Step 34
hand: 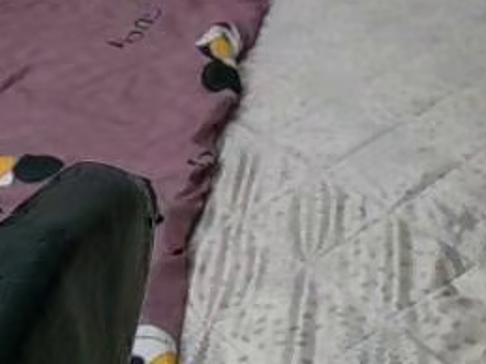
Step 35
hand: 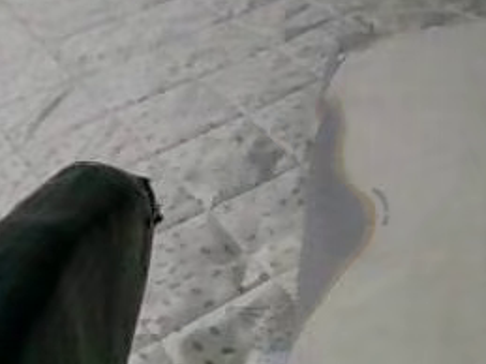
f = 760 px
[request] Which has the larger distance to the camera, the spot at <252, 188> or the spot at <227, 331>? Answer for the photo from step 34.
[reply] Comparing the spot at <252, 188> with the spot at <227, 331>, the object at greater depth is the spot at <252, 188>.
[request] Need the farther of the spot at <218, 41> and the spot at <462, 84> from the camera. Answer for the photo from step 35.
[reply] Between the spot at <218, 41> and the spot at <462, 84>, the one lying at greater depth is the spot at <218, 41>.
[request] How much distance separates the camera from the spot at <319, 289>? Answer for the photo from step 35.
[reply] The depth of the spot at <319, 289> is 39.2 cm.
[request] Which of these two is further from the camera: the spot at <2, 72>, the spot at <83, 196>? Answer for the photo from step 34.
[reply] Of the pair the spot at <2, 72> and the spot at <83, 196>, the one farther out is the spot at <2, 72>.
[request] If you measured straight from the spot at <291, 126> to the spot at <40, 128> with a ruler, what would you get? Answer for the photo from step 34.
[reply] The 3D distance between the spot at <291, 126> and the spot at <40, 128> comes to 27.0 cm.
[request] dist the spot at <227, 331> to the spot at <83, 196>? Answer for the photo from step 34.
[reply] A straight line from the spot at <227, 331> to the spot at <83, 196> would be 52.4 cm long.
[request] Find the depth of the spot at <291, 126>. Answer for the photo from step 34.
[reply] From the lens, the spot at <291, 126> is about 80.9 cm away.
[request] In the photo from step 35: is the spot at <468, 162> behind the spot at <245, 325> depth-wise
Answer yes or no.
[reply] No
